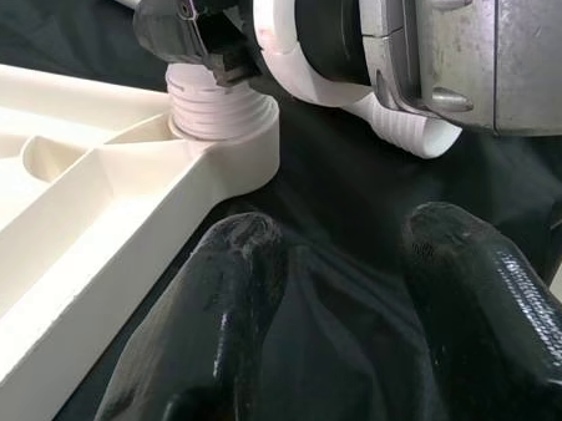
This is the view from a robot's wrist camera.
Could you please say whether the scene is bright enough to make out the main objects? Yes, the scene is lit well enough to make out the main objects.
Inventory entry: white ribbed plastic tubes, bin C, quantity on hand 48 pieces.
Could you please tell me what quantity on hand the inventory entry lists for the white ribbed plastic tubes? The inventory entry lists 48 pieces on hand.
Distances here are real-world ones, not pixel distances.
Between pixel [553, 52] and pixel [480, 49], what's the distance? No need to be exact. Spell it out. Sixteen millimetres.
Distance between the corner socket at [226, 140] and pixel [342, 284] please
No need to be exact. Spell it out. Eighty-nine millimetres.
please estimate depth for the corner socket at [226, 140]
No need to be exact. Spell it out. Two hundred forty-four millimetres.
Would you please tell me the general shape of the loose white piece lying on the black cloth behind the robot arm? Cylindrical, like a tube
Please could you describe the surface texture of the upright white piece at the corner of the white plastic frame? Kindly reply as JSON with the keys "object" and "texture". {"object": "upright white piece", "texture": "ridged with horizontal rings"}
